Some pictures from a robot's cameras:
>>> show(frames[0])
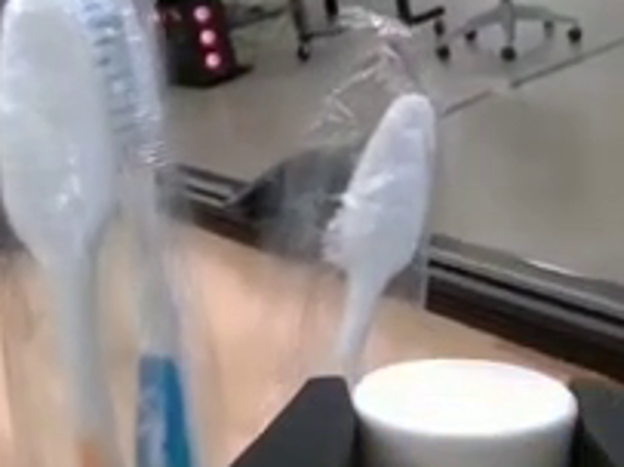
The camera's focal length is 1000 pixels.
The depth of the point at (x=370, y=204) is 0.16 m.
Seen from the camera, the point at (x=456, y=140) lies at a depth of 3.71 m.
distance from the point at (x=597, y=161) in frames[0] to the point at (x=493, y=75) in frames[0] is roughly 1.27 m
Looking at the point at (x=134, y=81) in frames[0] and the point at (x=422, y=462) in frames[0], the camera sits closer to the point at (x=422, y=462) in frames[0].
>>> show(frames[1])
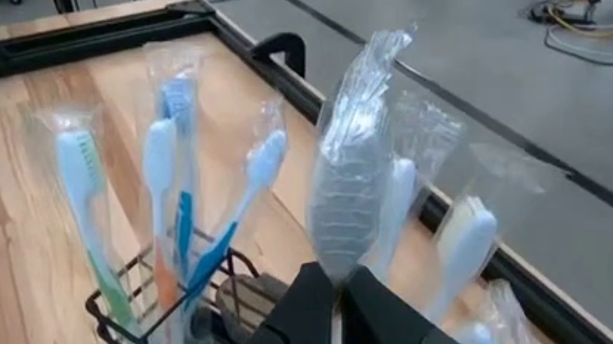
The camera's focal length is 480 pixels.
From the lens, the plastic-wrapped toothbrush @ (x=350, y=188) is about 0.09 m away.
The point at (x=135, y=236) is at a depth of 0.41 m.
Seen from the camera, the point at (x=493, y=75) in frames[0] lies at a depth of 4.41 m.
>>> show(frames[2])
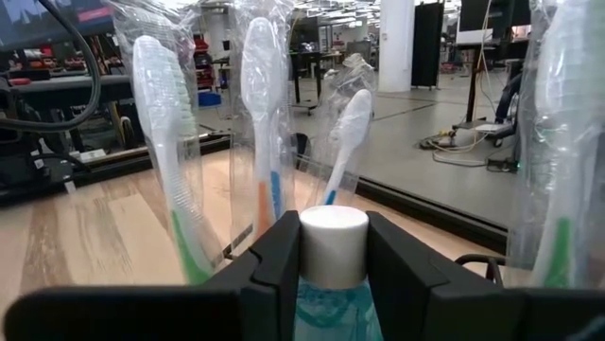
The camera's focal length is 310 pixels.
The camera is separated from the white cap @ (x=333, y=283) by 0.09 m.
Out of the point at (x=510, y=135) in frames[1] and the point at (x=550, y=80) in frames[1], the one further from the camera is the point at (x=550, y=80) in frames[1].
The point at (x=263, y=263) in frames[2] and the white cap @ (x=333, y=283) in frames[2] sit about 0.03 m from each other.
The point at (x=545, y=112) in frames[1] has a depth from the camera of 2.29 m.
